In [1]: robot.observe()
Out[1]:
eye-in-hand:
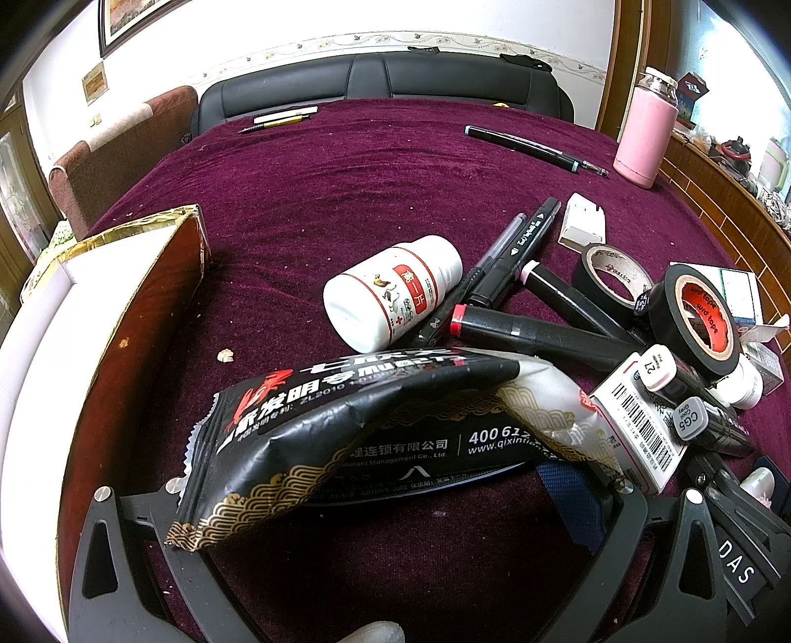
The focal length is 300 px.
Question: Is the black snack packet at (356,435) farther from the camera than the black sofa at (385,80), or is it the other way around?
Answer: black sofa

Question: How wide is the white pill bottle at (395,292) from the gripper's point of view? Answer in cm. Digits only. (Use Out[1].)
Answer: 3.2

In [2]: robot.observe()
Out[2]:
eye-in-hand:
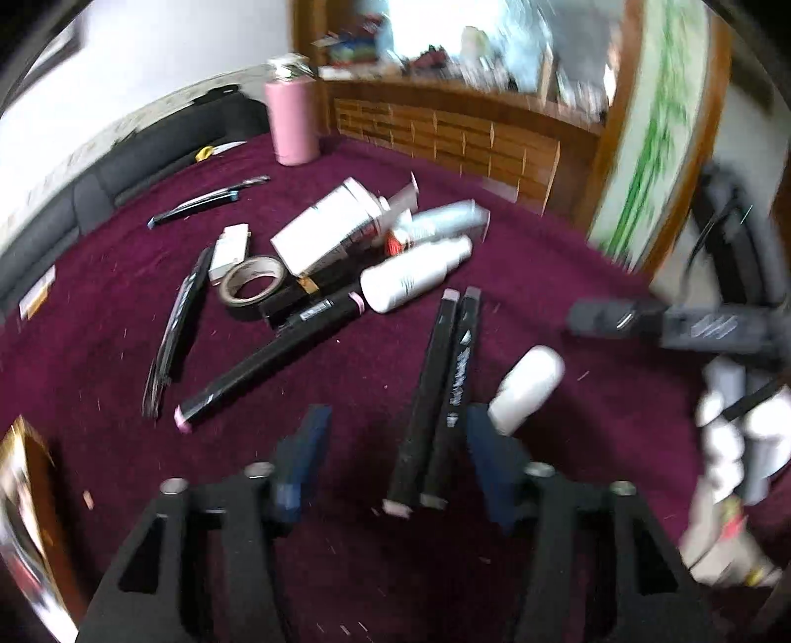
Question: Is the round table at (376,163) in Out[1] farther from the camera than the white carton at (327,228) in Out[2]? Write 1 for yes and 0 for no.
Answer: 1

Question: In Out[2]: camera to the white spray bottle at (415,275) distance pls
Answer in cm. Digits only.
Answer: 20.1

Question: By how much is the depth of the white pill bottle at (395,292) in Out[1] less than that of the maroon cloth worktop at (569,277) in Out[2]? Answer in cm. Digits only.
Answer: 13.3

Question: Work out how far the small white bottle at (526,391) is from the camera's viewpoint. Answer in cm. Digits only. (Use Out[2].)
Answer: 16.0

